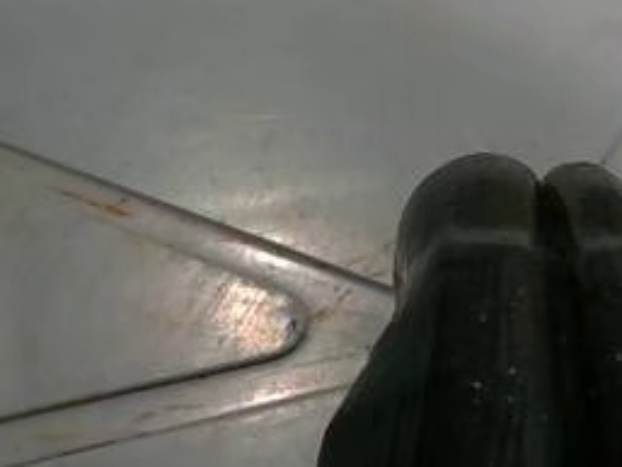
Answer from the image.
(1) Which object, point (x=490, y=93) or point (x=187, y=315), has more distance to the camera?
Solution: point (x=490, y=93)
(2) From the camera, how far is point (x=611, y=8)? In mm, please. Just the number.
Solution: 150
(3) What's the depth of point (x=594, y=209) in this frame? In mm, please. Just the number.
Solution: 87
(4) the depth at point (x=410, y=42)? In mm, please. Just the number.
Solution: 140
(5) How far is point (x=410, y=42) from point (x=187, y=315)? In mm, please. Just the number.
Solution: 55
(6) I need the actual distance from point (x=490, y=93) to point (x=20, y=42), not the on-screen one. In mm, please. Just the number.
Solution: 63
(7) depth of point (x=20, y=42)
In mm, please. Just the number.
Solution: 135
